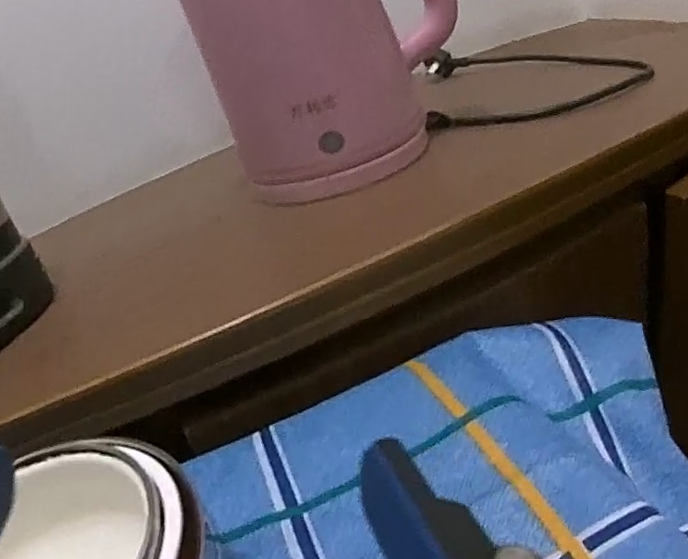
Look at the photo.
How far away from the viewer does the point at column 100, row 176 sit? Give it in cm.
That's 59 cm.
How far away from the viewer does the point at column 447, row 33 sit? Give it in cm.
That's 38 cm.
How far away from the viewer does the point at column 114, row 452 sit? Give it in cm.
That's 17 cm.
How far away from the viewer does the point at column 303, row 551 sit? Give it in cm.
That's 19 cm.
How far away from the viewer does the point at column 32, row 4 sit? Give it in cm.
That's 49 cm.
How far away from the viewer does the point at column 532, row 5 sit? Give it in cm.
That's 70 cm.
